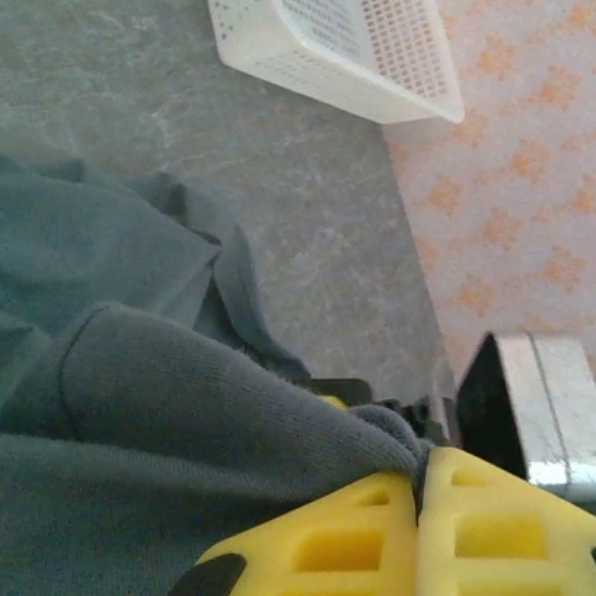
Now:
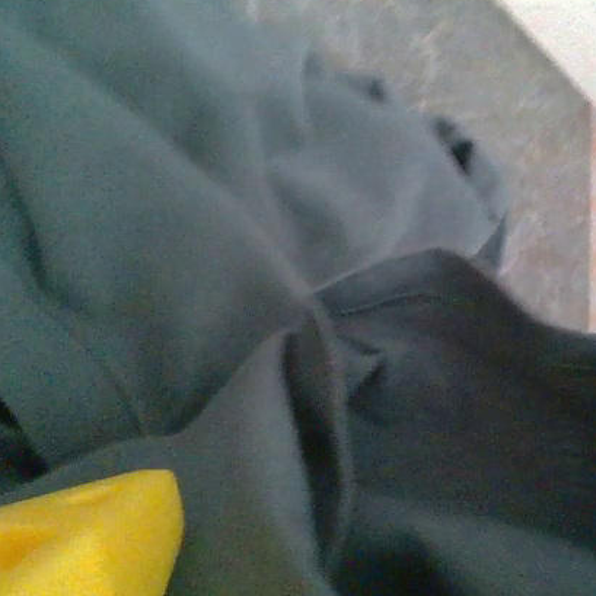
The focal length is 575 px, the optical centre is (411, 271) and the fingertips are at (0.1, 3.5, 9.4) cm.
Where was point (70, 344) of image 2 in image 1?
out of view
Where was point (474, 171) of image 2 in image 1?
[190, 208]
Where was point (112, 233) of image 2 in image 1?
out of view
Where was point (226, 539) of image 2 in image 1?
out of view
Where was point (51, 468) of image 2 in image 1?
out of view
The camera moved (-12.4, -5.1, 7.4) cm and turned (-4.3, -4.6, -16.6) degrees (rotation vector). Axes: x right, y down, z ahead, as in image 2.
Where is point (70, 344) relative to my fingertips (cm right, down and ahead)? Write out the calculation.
Match in image 1: out of view, so can't triangulate
Estimated depth ≈ 16.0 cm
Right of the camera = (x − centre x) × depth / focal length = (70 − 411) × 16.0 / 575 = -9.5 cm
Down from the camera = (y − centre y) × depth / focal length = (344 − 271) × 16.0 / 575 = 2.0 cm
From the fingertips = (right, down, depth) − fingertips = (-9.5, 2.0, 16.0) − (0.1, 3.5, 9.4) = (-9.6, -1.5, 6.6) cm
Between the fingers? no
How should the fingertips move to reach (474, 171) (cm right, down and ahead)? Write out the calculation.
Match in image 1: (190, 208)
Lens distortion: small
With the camera's turn undone = (190, 208) rotated by (4.3, 4.6, 16.6) degrees = (271, 113)
Parallax in x = 271 − 474 = -203 px
Pixels from centre = 271 − 411 = -140 px
Depth = (focal length × move right − pixels from centre × move ahead) / parallax = (575 × (-12.4) − (-140) × 7.4) / (-203) = (-7130 − (-1036)) / (-203) = -6094 / (-203) = 30.0 cm
Right of the camera = (x − centre x) × depth / focal length = (474 − 411) × 30.0 / 575 = 3.3 cm
Down from the camera = (y − centre y) × depth / focal length = (171 − 271) × 30.0 / 575 = -5.2 cm
From the fingertips = (right, down, depth) − fingertips = (3.3, -5.2, 30.0) − (0.1, 3.5, 9.4) = (3.2, -8.7, 20.6) cm
Between the fingers? no
